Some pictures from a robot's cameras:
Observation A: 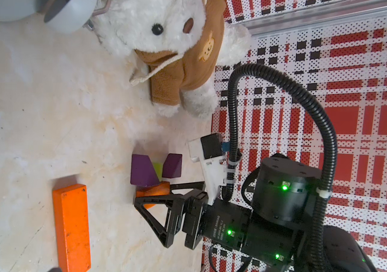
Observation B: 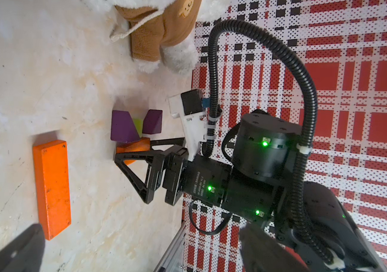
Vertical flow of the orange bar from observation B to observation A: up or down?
down
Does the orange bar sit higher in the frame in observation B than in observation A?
yes
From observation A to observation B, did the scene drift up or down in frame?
up
